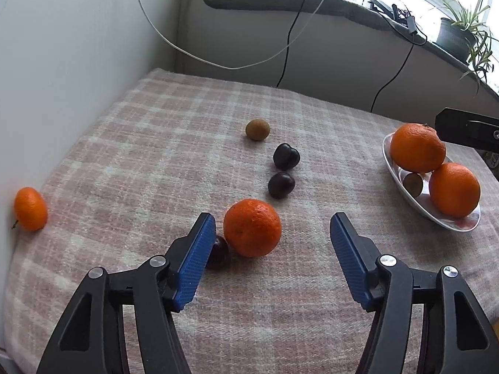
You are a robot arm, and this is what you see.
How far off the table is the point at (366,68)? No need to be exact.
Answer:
57 mm
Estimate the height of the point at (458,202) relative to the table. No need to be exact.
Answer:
41 mm
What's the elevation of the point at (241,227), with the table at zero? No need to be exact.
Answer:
29 mm
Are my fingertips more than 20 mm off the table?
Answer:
Yes
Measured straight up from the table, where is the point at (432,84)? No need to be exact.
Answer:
89 mm
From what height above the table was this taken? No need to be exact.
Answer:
154 mm
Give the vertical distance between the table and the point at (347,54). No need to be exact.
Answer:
74 mm
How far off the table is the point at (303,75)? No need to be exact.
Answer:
0 mm
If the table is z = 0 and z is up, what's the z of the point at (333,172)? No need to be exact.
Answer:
0 mm
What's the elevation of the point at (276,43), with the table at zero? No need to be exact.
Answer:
56 mm
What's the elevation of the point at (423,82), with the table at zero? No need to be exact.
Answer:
83 mm
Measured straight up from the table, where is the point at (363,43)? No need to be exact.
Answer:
112 mm
